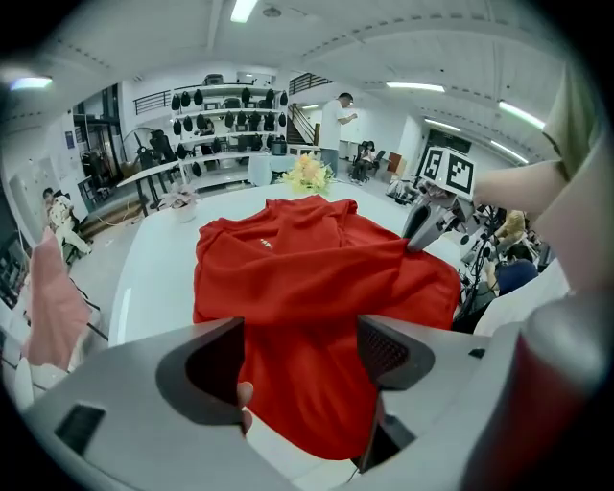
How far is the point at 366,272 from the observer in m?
0.196

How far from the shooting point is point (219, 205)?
1.234 ft

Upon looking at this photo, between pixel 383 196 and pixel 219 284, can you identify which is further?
pixel 383 196

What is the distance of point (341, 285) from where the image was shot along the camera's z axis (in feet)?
0.580

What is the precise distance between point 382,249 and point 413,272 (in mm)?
68

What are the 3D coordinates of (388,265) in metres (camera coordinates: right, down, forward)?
(0.134, 0.031, 0.211)

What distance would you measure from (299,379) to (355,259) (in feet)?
0.524

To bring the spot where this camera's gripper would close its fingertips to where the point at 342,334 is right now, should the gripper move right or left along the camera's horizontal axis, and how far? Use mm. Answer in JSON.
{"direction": "right", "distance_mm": 36}

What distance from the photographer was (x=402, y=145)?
3.649 metres

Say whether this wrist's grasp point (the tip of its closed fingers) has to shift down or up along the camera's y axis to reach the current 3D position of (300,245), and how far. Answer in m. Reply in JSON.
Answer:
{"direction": "up", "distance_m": 0.053}

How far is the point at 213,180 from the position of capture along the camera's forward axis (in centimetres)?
240.5

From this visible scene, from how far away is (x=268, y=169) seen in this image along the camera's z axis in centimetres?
184.6

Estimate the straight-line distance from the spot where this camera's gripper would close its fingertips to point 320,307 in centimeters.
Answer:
5.0

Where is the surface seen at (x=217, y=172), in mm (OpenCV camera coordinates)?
(-1965, -1674, 2792)

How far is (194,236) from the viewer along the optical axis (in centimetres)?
27.0

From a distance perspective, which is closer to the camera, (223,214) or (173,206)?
(173,206)

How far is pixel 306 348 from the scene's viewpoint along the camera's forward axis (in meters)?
0.133

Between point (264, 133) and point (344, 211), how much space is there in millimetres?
2913

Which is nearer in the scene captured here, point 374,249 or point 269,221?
point 374,249

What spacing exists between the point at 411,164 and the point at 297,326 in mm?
6902

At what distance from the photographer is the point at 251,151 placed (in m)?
2.509

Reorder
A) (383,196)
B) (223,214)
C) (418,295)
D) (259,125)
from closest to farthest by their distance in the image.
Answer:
(418,295)
(223,214)
(259,125)
(383,196)

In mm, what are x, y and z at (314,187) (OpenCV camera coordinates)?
(36, -204, 485)

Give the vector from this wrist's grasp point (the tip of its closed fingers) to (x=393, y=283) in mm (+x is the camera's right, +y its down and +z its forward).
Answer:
(128, 4, 85)

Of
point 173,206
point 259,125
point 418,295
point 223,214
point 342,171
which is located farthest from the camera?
point 342,171

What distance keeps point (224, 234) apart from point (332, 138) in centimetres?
234.5

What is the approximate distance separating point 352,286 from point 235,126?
3.146m
